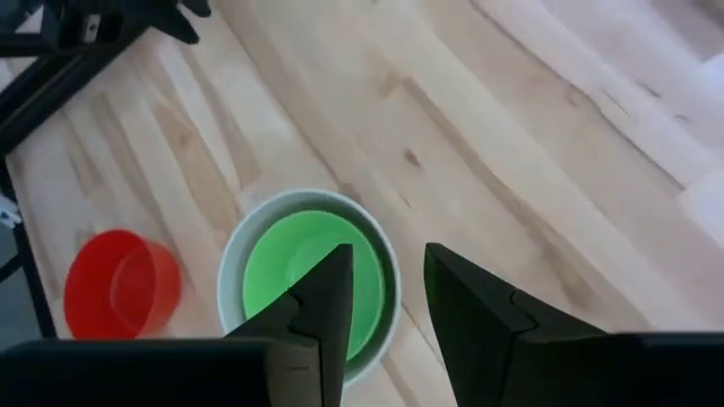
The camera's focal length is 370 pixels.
To line the gripper up with the red bowl at 121,294, it needs to move 27.8 cm left.
The fingertips would draw even with the green bowl at 300,239 after a forward move of 20.2 cm.
I need to move sideways to line up with the green bowl at 300,239, and the move is 6.5 cm left.
